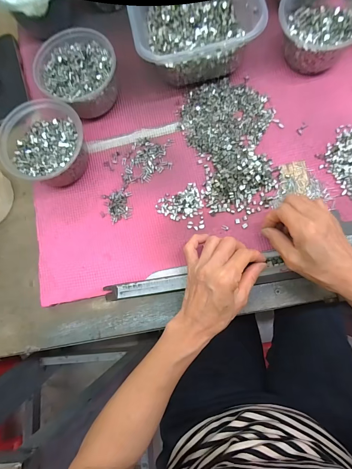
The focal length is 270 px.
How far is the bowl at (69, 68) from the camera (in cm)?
40.0
